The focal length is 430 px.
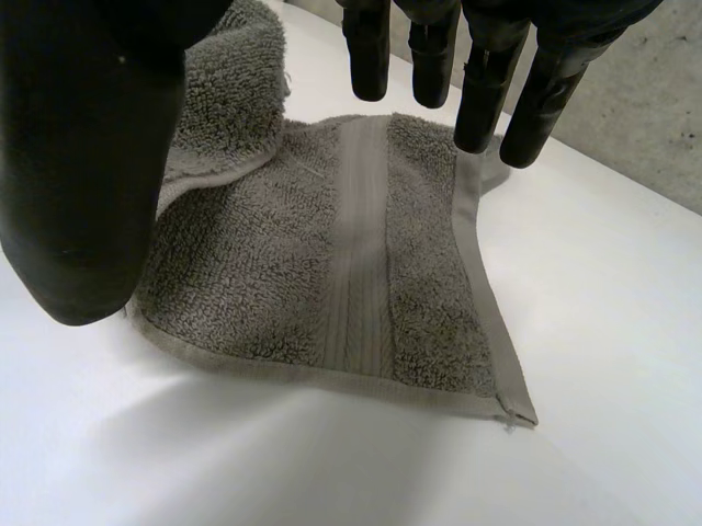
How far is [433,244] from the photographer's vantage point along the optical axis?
0.254 metres

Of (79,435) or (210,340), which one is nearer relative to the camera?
(79,435)

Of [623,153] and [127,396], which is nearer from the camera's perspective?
[127,396]

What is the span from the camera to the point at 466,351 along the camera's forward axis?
0.676 feet

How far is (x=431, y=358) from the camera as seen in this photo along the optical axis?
19.7 cm

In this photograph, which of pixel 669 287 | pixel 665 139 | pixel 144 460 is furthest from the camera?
pixel 665 139

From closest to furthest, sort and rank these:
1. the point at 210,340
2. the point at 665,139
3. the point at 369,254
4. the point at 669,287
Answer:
the point at 210,340 < the point at 369,254 < the point at 669,287 < the point at 665,139

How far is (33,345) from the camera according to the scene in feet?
0.500

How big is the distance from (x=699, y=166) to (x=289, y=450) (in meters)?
0.640

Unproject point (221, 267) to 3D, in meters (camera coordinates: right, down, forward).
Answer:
(-0.056, 0.004, 0.191)

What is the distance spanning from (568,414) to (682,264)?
11.47 inches

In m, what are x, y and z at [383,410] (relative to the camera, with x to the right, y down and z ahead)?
(0.014, 0.061, 0.173)

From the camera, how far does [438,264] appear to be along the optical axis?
24.3 centimetres

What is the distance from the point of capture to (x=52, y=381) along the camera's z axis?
14.5 cm

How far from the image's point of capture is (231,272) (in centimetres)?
19.1

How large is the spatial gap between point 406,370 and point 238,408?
0.073 m

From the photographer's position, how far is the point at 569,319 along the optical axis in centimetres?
26.7

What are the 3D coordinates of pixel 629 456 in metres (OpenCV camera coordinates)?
(0.129, 0.090, 0.196)

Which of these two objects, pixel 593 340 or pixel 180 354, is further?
pixel 593 340

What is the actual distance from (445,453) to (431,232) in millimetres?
131

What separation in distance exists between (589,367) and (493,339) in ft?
0.209

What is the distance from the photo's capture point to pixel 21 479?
12.2 cm

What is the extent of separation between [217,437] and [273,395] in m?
0.025
